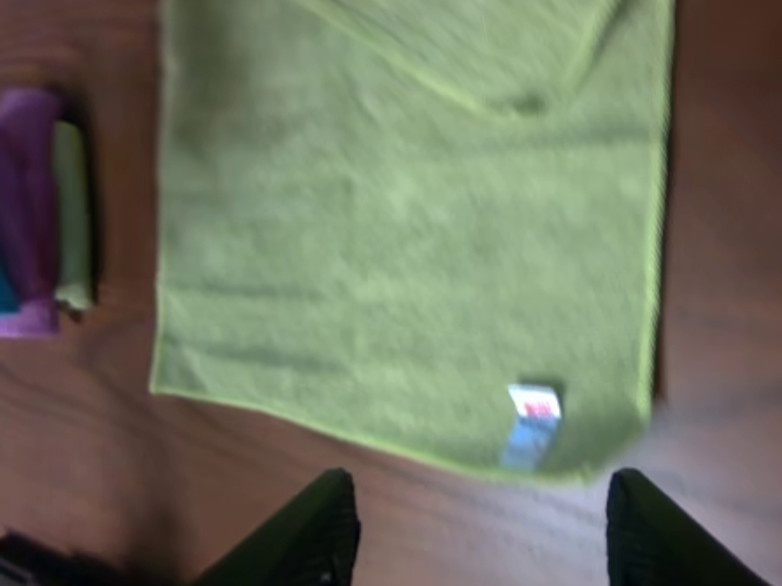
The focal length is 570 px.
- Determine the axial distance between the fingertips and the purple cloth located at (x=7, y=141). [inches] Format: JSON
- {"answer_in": 12.1}
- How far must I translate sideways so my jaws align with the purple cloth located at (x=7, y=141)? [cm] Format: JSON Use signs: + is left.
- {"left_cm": 31.0}
